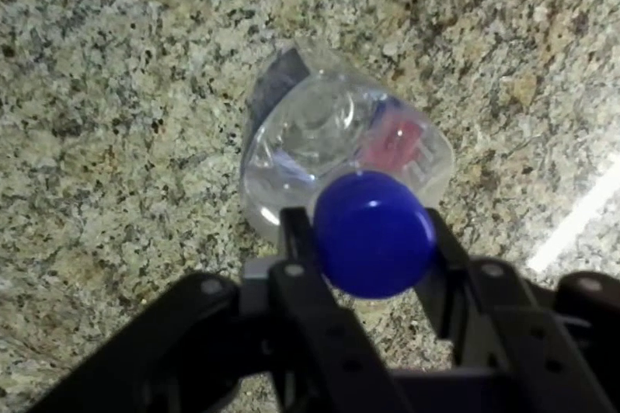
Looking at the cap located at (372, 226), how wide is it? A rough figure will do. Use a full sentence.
The cap located at (372, 226) measures 3 cm across.
